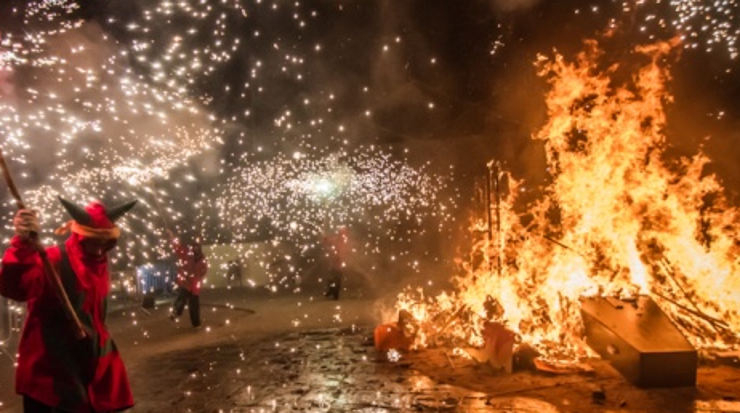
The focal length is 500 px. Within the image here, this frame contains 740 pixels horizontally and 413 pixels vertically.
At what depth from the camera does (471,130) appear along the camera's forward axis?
1536 centimetres

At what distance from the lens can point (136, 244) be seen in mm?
16781

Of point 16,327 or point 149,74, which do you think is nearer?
point 16,327

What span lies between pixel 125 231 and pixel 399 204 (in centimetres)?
914

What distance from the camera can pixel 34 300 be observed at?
2803 millimetres

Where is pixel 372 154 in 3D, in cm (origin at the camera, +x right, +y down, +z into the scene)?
(2, -170, 1689)

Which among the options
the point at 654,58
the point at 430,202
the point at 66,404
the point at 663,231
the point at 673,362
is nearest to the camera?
the point at 66,404

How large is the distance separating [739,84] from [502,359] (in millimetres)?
12512

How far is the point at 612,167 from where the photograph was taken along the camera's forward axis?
8649mm

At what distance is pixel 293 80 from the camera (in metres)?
15.6

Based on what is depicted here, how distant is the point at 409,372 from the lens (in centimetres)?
674

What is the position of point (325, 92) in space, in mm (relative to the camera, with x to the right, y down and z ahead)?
(-1440, -3585, 16000)

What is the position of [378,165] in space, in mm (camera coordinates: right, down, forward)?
(235, -1323, 16779)

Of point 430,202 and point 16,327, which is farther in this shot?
point 430,202

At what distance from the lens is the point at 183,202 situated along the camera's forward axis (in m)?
18.7

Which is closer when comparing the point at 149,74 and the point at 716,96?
the point at 149,74

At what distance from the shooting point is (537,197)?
13.4 metres

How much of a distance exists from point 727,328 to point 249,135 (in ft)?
47.1

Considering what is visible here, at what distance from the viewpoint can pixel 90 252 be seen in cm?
310

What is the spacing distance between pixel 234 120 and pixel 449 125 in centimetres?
712

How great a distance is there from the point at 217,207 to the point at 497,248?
43.3ft

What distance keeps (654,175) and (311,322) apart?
22.8 feet

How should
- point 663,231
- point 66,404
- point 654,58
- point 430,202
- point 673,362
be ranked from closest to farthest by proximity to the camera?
point 66,404 < point 673,362 < point 663,231 < point 654,58 < point 430,202
